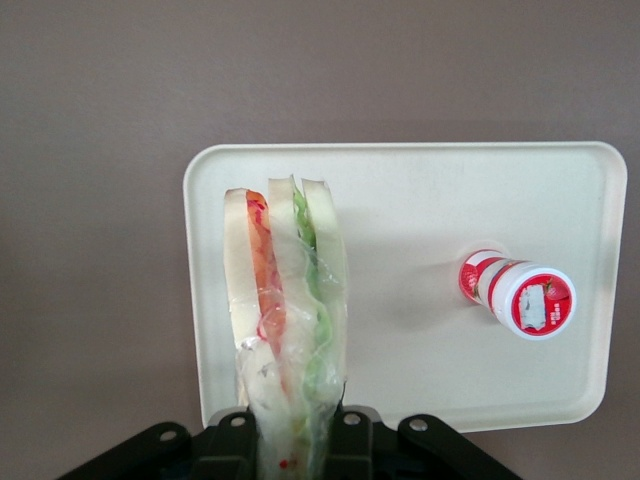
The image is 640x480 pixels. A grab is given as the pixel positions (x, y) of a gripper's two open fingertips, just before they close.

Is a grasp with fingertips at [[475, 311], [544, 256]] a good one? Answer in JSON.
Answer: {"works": true}

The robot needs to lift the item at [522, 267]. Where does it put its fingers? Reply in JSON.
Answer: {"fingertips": [[493, 335], [540, 249]]}

